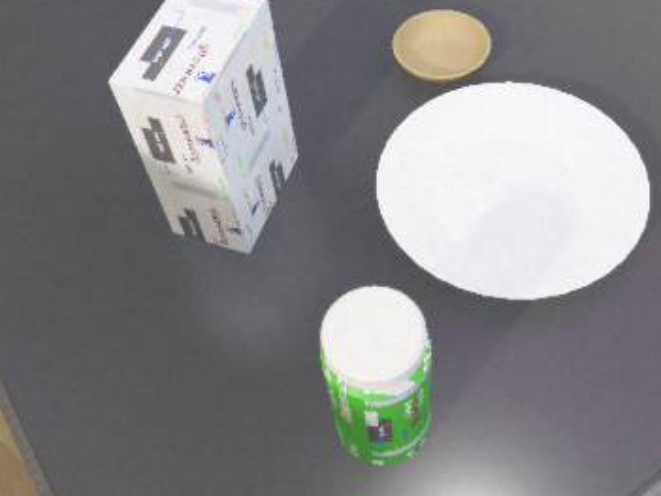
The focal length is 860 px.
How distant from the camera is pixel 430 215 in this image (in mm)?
630

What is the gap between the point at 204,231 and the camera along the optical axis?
2.067 feet

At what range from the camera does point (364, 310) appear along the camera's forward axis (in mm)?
458

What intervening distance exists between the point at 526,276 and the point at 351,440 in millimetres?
170

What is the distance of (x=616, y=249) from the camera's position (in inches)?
22.96

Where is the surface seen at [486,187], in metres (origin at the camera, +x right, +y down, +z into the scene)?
(0.118, -0.046, 0.642)

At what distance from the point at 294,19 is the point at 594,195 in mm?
315

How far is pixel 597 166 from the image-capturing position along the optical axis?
0.64 metres

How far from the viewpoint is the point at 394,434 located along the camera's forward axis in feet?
1.63

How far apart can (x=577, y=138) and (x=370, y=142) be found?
6.33 inches

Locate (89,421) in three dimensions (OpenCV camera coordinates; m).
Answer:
(-0.158, 0.113, 0.576)

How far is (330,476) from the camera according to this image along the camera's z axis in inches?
21.30

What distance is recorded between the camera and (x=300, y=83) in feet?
2.37

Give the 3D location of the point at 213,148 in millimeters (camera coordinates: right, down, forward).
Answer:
(-72, -62, 531)

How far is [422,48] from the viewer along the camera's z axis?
28.63 inches
